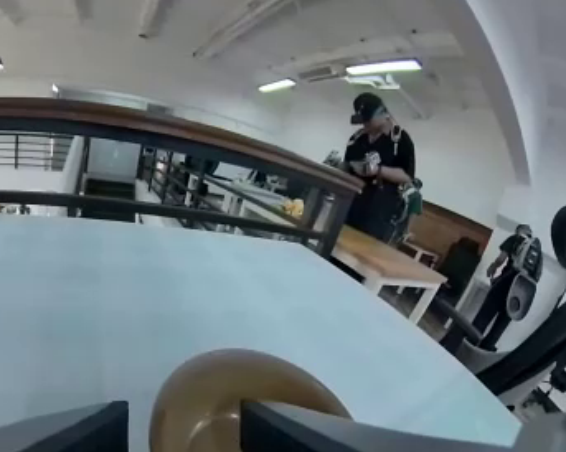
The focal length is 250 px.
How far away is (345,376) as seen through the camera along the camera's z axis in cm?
24.8

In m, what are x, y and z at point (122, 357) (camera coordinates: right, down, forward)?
(-0.121, 0.102, 0.149)

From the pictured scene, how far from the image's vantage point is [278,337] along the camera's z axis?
0.268 metres

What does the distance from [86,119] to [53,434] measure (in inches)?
23.80

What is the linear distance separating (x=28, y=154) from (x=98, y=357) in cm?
627.7

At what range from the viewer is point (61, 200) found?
456mm

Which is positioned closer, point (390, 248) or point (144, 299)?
point (144, 299)

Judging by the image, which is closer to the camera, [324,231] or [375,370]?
[375,370]

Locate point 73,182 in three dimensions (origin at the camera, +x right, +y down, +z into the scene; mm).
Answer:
(-3498, -982, 3400)

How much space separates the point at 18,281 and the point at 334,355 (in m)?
0.373

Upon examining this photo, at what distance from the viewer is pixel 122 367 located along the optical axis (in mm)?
141

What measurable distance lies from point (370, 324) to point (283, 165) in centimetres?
51.2

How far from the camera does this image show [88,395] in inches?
4.11

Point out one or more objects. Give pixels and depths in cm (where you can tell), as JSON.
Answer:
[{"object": "person", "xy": [382, 177]}, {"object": "railing", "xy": [38, 127], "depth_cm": 37.0}]

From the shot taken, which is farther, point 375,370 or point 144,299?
point 375,370

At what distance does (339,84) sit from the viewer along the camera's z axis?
17.123 ft

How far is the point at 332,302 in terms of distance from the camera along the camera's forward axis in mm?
428

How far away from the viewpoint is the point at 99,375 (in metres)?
0.123
